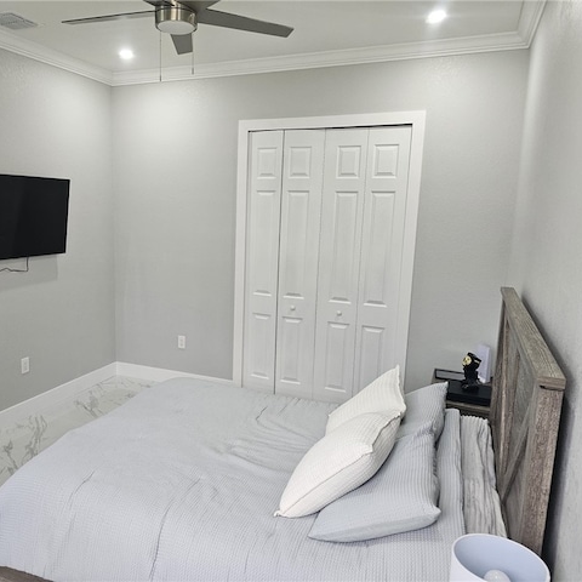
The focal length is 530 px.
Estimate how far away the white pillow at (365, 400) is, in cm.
230.3
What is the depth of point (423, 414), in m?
2.271
